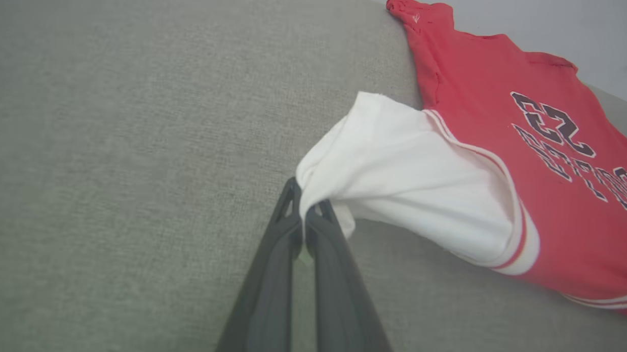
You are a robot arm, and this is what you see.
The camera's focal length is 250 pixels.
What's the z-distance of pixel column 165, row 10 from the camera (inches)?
The camera sees pixel column 165, row 10 at a depth of 9.1 in.
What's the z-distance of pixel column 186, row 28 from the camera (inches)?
The camera sees pixel column 186, row 28 at a depth of 8.7 in.
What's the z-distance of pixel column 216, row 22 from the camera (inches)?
The camera sees pixel column 216, row 22 at a depth of 9.2 in.
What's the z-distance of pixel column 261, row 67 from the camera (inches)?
The camera sees pixel column 261, row 67 at a depth of 8.3 in.
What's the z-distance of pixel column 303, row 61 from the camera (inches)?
The camera sees pixel column 303, row 61 at a depth of 8.9 in.
